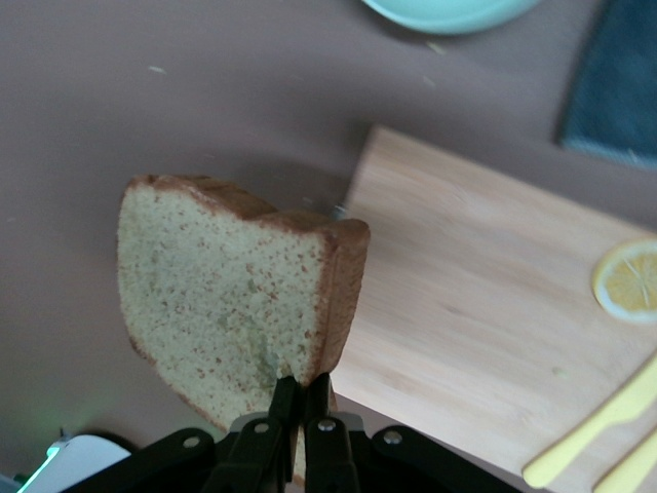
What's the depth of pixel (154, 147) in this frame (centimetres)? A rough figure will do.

33 centimetres

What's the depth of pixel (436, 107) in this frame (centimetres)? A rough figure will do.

26 centimetres

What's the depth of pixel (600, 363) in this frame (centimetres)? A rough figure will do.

30 centimetres

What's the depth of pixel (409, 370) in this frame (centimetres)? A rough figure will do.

34 centimetres

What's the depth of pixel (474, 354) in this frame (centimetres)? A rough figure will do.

32 centimetres

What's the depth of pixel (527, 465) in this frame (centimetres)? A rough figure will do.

35 centimetres

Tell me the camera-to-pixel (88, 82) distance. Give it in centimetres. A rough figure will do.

32 centimetres

